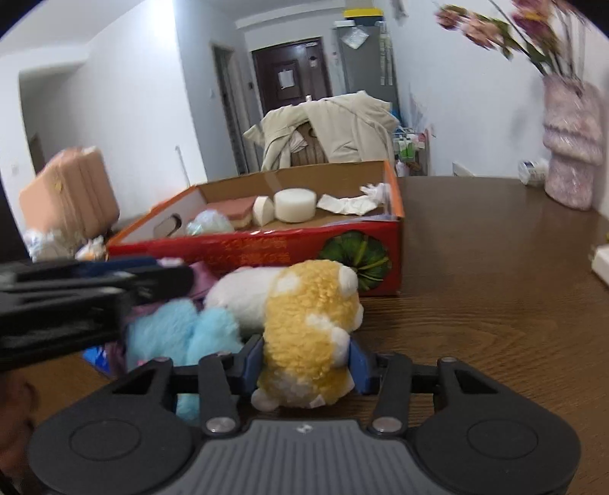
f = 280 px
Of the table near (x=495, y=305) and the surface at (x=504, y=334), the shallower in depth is the surface at (x=504, y=334).
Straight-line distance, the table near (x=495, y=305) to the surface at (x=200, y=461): 23 cm.
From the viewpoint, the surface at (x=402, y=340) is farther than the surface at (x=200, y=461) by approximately 15 cm.
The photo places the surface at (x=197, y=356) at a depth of 15 cm.
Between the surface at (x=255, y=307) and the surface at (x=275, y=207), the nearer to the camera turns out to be the surface at (x=255, y=307).
